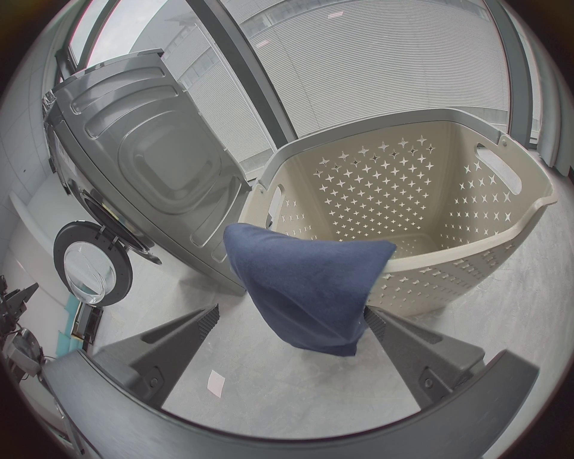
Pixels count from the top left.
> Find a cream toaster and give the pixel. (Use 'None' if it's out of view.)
None
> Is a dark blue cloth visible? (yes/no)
Yes
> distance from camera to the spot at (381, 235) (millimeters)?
433 mm or so.
